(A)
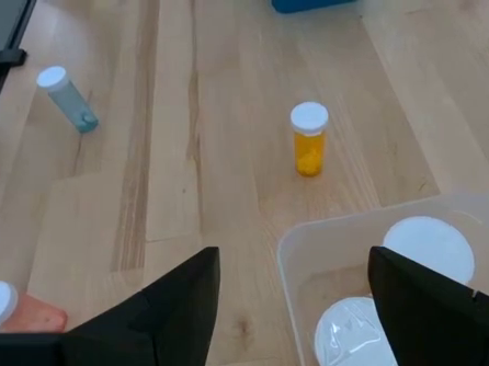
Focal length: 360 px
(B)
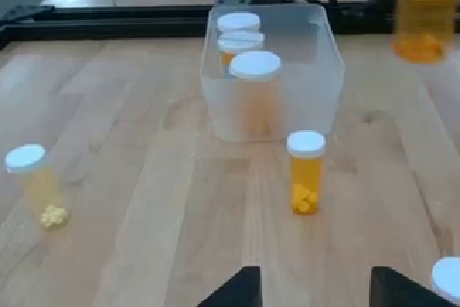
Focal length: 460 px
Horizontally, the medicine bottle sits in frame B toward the right.
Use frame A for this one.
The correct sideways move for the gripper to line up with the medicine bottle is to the left.
